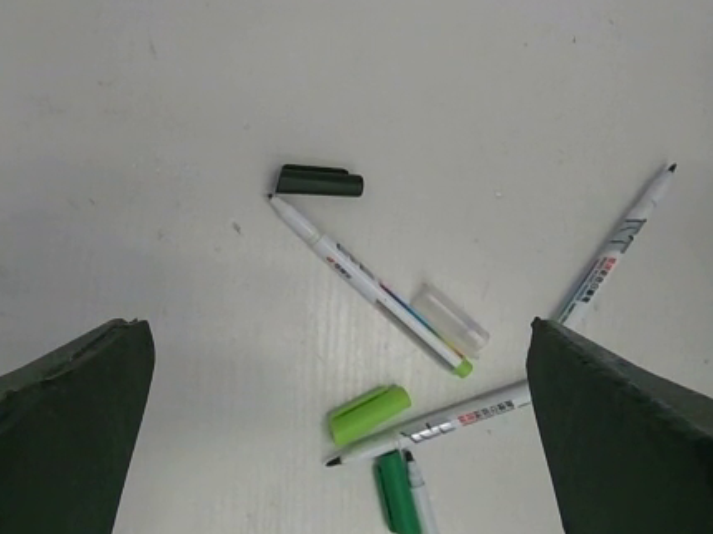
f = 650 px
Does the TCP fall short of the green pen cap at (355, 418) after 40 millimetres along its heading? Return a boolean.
True

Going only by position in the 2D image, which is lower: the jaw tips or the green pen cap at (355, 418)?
The green pen cap at (355, 418)

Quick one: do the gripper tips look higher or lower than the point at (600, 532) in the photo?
Higher

